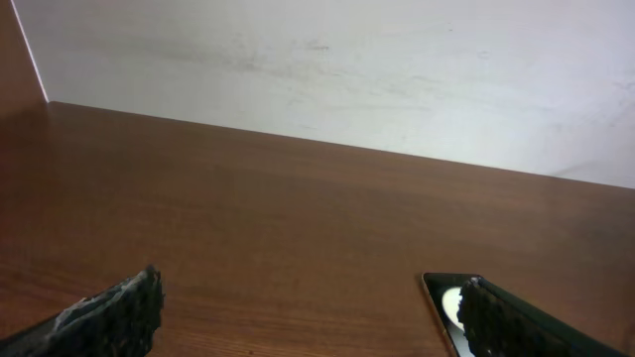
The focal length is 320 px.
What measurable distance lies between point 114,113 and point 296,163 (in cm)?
38.7

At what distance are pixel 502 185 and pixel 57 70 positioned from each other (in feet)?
2.816

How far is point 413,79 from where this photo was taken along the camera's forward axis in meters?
0.562

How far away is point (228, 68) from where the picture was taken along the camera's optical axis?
58.0 cm

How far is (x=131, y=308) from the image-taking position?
0.080 meters

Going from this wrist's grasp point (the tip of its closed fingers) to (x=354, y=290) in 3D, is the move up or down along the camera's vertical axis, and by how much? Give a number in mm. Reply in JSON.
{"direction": "down", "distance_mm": 76}

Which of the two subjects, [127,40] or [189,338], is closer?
[189,338]

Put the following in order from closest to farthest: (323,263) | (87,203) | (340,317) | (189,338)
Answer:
(189,338)
(340,317)
(323,263)
(87,203)

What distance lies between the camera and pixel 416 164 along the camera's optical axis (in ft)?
1.959

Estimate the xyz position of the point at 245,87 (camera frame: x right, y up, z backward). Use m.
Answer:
(-0.134, 0.169, -0.594)

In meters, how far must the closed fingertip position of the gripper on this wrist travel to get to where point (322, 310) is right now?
0.217

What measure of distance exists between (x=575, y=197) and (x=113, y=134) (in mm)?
812

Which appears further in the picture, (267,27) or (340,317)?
(267,27)

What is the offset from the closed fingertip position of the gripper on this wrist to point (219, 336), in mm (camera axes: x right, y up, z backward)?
(-79, -94, -165)

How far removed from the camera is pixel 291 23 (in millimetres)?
535

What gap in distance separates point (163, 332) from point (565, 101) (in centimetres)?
68.4

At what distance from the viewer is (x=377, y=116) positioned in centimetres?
59.9

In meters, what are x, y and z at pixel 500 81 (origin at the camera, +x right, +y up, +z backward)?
(0.314, 0.168, -0.551)

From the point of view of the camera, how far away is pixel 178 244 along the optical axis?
0.344 meters

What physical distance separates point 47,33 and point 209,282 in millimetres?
601

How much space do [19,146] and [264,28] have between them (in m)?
0.418

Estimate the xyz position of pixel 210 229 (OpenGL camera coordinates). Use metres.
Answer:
(-0.124, -0.058, -0.372)

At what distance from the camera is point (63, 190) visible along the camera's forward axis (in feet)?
1.313

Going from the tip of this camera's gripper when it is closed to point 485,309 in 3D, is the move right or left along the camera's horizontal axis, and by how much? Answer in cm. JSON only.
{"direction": "right", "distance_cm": 4.7}

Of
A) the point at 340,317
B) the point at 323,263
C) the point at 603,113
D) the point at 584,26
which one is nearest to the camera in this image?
the point at 340,317

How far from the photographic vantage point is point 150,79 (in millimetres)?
603
